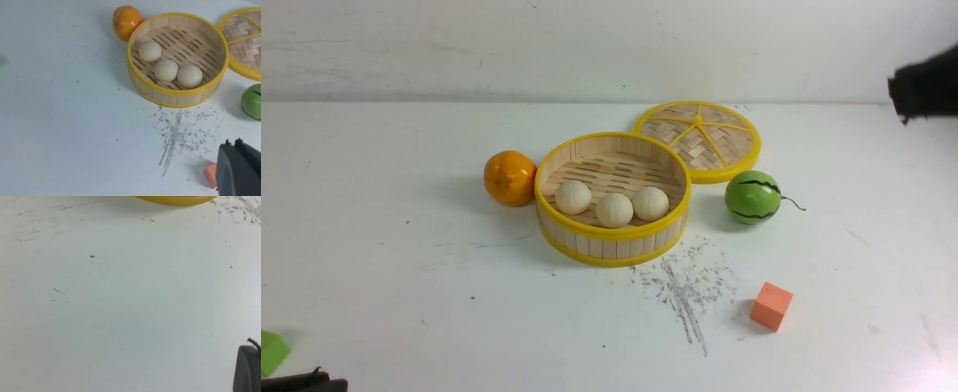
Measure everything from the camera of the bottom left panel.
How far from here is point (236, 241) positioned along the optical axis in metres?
0.43

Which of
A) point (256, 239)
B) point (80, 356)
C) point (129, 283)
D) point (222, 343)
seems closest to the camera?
point (80, 356)

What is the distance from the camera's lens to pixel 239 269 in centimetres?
40.3

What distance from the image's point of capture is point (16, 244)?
1.267 ft

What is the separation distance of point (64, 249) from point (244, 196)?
28.8 centimetres

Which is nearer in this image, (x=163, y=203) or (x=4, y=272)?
(x=4, y=272)

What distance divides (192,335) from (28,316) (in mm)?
175

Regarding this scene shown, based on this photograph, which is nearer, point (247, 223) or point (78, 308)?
point (78, 308)

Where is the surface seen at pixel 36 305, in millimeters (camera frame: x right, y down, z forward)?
(-100, 12, 347)

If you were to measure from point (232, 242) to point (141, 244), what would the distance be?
0.13 m

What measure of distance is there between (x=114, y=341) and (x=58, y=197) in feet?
0.72

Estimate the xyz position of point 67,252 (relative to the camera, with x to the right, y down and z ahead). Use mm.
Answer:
(-75, -50, 388)

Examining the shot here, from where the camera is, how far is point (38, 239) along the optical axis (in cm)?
39.4

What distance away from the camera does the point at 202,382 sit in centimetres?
32.0

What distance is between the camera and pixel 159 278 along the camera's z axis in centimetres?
38.3

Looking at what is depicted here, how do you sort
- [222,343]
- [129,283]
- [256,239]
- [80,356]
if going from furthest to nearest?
[256,239] → [129,283] → [222,343] → [80,356]

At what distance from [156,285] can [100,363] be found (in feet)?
0.38

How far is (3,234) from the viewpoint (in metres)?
0.39

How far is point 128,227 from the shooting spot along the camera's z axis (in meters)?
0.42

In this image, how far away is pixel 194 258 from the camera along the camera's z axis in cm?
40.6

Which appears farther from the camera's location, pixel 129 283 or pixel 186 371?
pixel 129 283

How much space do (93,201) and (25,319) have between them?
193 millimetres

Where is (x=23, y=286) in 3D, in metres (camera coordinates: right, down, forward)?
(-0.117, -0.008, 0.358)
